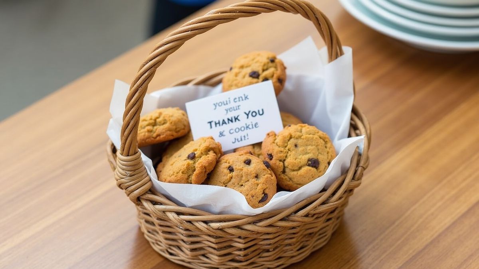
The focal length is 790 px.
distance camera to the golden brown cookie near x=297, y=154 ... 71.5 cm
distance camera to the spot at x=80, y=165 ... 84.8 cm
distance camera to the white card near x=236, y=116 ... 76.4 cm
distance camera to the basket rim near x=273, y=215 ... 67.1 cm
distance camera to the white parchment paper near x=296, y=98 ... 83.8 cm
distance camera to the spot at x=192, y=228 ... 66.8 cm
